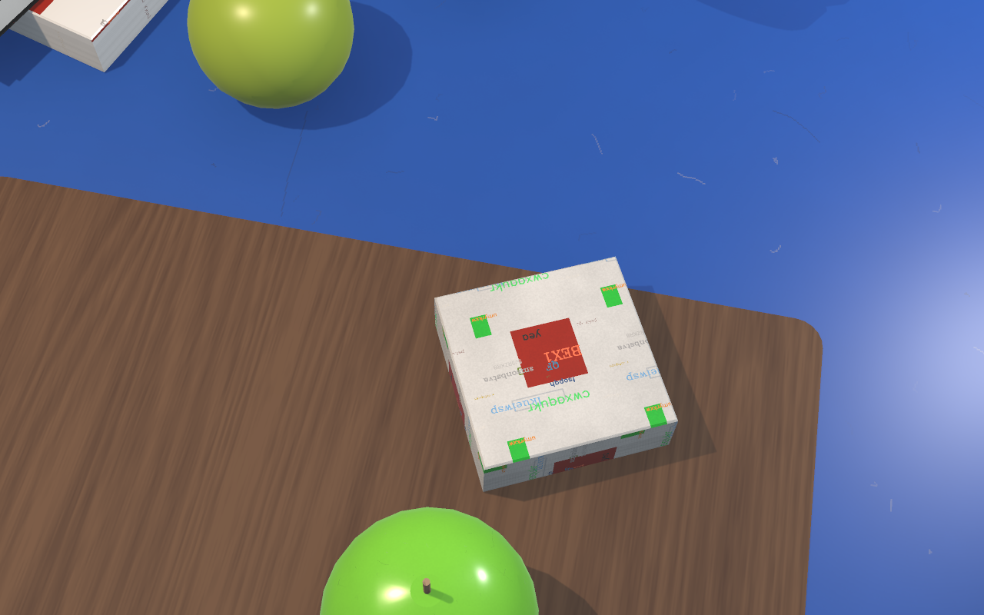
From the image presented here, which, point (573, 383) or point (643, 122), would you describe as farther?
point (643, 122)

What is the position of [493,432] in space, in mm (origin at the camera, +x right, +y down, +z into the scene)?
(0, 50, 473)

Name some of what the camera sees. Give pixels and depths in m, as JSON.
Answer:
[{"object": "box", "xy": [553, 373], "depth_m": 0.487}]

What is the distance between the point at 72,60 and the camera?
0.595 metres

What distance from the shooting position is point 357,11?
2.017 ft

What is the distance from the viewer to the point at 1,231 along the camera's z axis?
54.5 cm

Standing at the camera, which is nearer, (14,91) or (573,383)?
(573,383)

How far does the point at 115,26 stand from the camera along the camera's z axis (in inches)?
22.94

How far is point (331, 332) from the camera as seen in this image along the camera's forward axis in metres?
0.523

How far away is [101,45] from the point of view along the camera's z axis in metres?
0.579

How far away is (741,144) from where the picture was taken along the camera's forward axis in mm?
579

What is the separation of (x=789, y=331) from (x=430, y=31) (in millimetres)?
238

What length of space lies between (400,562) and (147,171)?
0.258 m

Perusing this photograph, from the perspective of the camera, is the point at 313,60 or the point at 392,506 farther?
the point at 313,60

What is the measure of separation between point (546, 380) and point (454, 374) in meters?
0.039

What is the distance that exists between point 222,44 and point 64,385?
0.165m

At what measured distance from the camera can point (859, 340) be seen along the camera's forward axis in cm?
52.8

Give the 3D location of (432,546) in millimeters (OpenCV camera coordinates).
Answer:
(-20, 82, 405)
